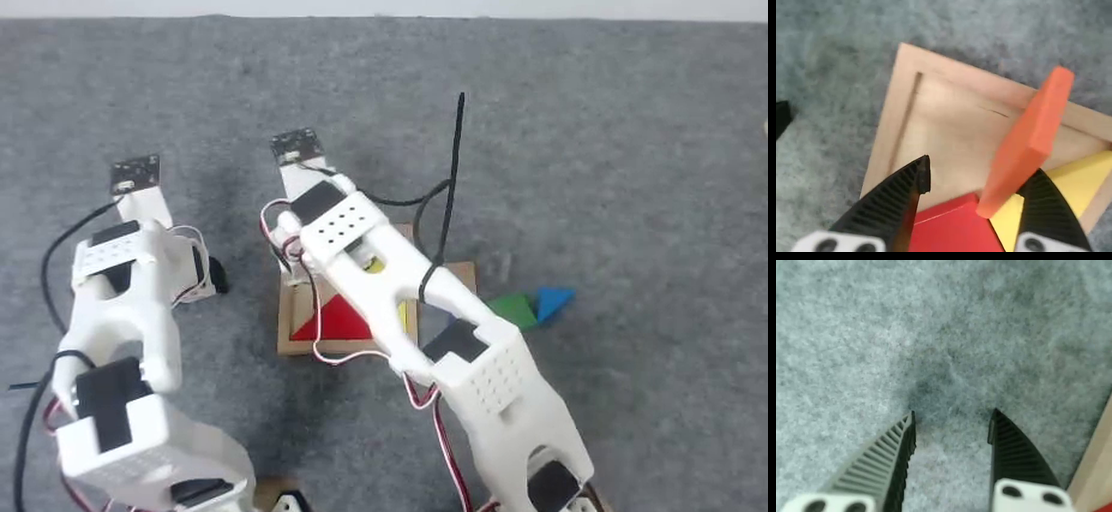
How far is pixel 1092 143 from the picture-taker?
0.123 metres

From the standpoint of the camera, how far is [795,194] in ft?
0.514

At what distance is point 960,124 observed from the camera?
127mm

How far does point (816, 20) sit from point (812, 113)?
50 mm

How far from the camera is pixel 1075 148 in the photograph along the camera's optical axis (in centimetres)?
12.5

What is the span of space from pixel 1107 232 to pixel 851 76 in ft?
0.561

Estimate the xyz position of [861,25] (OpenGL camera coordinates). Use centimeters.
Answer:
(-3.9, 4.8, -11.8)

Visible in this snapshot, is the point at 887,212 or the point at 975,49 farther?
the point at 975,49

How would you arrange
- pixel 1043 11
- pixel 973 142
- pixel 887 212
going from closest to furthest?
pixel 887 212
pixel 1043 11
pixel 973 142

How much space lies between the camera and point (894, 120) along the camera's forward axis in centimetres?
12.5

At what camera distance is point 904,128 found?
13.0cm

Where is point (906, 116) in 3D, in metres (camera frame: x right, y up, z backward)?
(-0.018, 0.004, -0.127)

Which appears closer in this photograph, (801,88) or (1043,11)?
(1043,11)

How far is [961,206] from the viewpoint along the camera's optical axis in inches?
5.25

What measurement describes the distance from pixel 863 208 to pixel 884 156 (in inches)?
1.84

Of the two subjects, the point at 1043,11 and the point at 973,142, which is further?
the point at 973,142

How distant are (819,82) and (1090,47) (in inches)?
5.38

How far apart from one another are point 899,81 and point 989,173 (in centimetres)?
6.8

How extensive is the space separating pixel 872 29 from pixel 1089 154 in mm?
127

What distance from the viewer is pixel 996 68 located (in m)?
0.118

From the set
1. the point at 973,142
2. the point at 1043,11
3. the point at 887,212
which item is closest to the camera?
the point at 887,212

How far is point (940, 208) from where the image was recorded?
0.140 meters

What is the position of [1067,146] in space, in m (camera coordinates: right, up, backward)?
(0.066, -0.012, -0.125)
